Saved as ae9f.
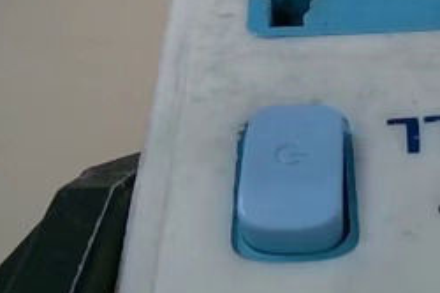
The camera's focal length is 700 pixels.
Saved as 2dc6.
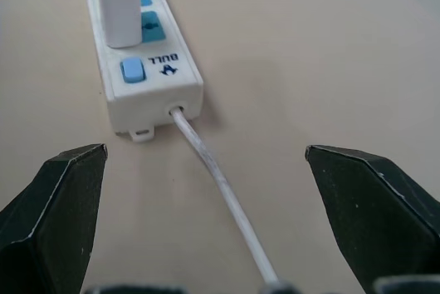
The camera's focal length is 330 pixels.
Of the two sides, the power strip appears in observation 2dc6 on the left.
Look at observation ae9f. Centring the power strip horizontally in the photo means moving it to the left.
